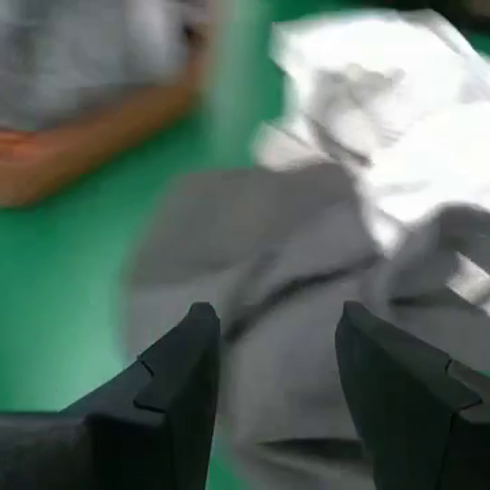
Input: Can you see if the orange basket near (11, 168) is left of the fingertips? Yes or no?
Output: yes
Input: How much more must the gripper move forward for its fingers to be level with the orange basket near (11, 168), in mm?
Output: about 212 mm
